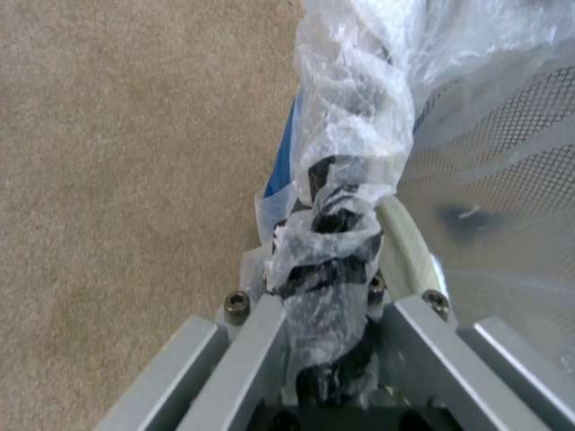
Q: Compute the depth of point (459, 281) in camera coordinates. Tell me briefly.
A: Estimated at 242 millimeters.
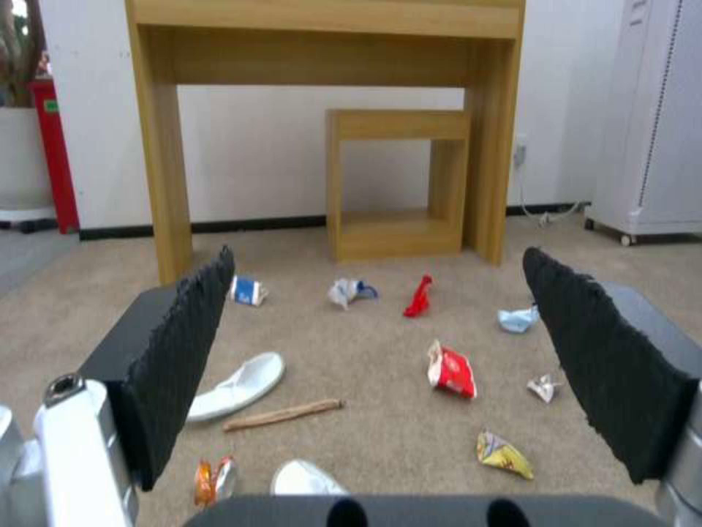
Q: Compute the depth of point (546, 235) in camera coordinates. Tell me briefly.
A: Estimated at 1847 millimeters.
